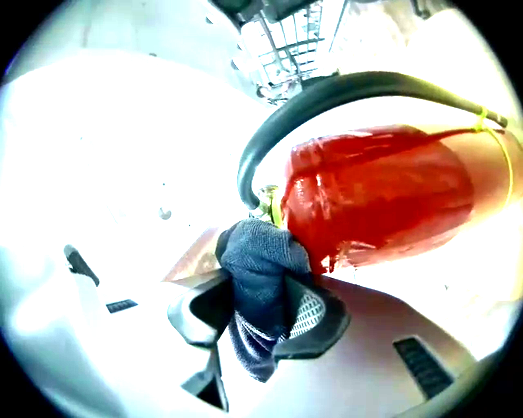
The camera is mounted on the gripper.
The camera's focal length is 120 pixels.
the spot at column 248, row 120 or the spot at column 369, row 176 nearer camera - The spot at column 369, row 176.
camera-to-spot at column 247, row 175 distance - 0.1 m.
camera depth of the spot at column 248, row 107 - 3.5 m.
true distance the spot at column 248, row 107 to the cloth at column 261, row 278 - 4.8 m.
